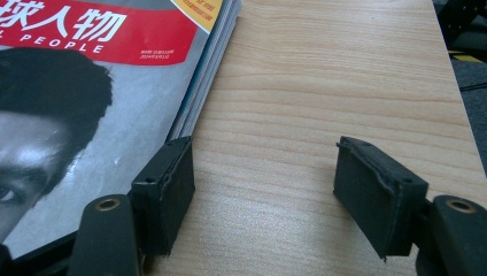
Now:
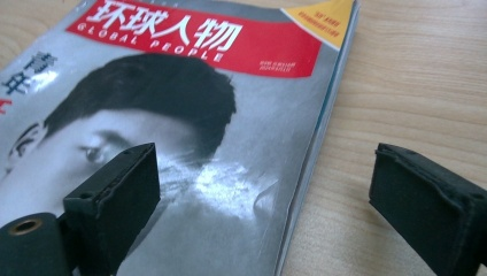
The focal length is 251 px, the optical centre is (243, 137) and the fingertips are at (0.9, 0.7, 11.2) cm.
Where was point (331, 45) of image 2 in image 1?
[204, 29]
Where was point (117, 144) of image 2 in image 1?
out of view
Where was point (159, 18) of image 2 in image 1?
[32, 9]
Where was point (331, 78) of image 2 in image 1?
[199, 61]
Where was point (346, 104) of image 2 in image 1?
[227, 86]
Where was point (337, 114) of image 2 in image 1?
[217, 97]
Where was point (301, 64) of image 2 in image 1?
[178, 51]
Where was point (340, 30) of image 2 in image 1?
[213, 14]
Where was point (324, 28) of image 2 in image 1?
[202, 13]
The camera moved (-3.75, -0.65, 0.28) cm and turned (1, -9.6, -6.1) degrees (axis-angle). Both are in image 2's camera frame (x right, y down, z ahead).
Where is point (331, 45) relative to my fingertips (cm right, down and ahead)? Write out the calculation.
In image 1: (204, 29)
Lens distortion: small
With the camera's turn undone = (204, 29) rotated by (-1, 9.6, 6.1) degrees = (258, 34)
Parallax in x = 258 - 331 = -73 px
Pixels from centre = 258 - 243 = 15 px
Depth = (focal length * move right - pixels from centre * move ahead) / parallax = (251 * (-3.75) - 15 * 0.28) / (-73) = (-941.25 - 4.2) / (-73) = -945.45 / (-73) = 13.0 cm
Right of the camera = (x - centre x) * depth / focal length = (331 - 243) * 13.0 / 251 = 4.6 cm
Down from the camera = (y - centre y) * depth / focal length = (45 - 137) * 13.0 / 251 = -4.8 cm
From the fingertips = (right, down, depth) - fingertips = (4.6, -4.8, 13.0) - (0.9, 0.7, 11.2) = (3.7, -5.5, 1.8) cm
If I closed now, would that point be between the fingertips? no
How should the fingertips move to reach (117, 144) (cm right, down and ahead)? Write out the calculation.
In image 1: out of view, so can't triangulate
Estimated depth: about 12.5 cm
Right of the camera = (x - centre x) * depth / focal length = (117 - 243) * 12.5 / 251 = -6.3 cm
Down from the camera = (y - centre y) * depth / focal length = (144 - 137) * 12.5 / 251 = 0.3 cm
From the fingertips = (right, down, depth) - fingertips = (-6.3, 0.3, 12.5) - (0.9, 0.7, 11.2) = (-7.2, -0.4, 1.3) cm
If I closed now, would that point be between the fingertips? no
